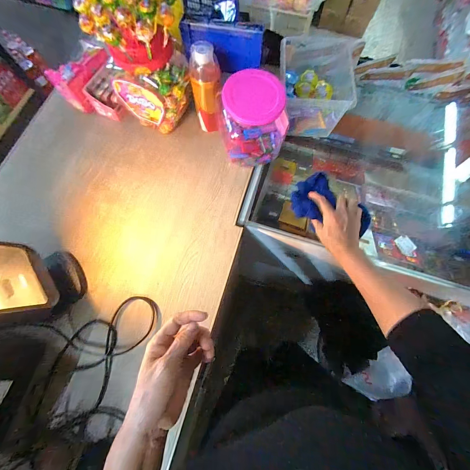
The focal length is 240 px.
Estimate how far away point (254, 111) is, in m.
0.452
